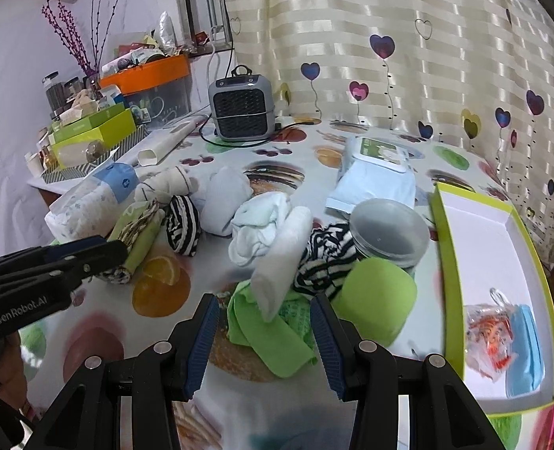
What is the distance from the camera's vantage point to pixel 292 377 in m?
0.15

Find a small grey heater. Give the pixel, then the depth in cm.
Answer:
[242,106], 40.4 cm

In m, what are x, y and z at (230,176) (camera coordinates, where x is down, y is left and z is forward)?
(-0.054, 0.052, 0.265)

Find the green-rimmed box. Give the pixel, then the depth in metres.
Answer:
(445, 258), 0.208 metres

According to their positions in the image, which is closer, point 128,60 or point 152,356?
point 152,356

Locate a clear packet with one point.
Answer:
(485, 337)

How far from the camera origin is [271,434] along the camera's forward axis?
11.8 centimetres

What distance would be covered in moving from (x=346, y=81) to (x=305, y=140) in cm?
21.9

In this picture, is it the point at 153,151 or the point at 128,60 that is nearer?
the point at 153,151

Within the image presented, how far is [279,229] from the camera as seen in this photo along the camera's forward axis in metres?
0.20

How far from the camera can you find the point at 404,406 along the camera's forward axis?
123 mm

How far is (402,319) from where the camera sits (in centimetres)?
12.1

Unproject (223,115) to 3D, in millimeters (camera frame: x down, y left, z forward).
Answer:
(-206, 97, 417)

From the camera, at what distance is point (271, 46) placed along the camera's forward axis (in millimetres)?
495

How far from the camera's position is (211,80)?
65.2 centimetres

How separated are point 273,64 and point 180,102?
0.34m

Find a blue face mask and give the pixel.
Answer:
[524, 349]

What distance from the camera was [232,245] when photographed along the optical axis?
0.22 metres

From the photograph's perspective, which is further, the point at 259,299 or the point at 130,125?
the point at 130,125

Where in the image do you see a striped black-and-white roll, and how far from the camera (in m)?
(182, 225), 0.236 m

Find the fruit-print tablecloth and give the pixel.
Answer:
[271, 160]

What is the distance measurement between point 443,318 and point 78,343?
354 millimetres

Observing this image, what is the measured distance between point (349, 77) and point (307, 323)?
0.56 m
